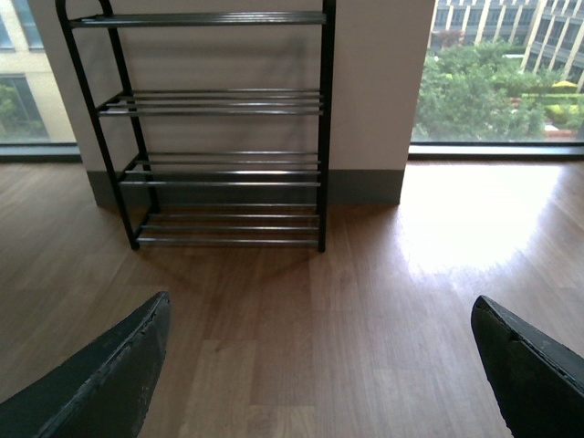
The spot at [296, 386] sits 60.9 cm from the camera.
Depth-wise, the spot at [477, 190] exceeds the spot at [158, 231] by 18.6 cm.
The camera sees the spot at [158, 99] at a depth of 90.8 cm.
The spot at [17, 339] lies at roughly 68.4 cm from the camera.
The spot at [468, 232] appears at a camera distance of 97.4 cm.
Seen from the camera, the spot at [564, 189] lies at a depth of 117.4 cm.
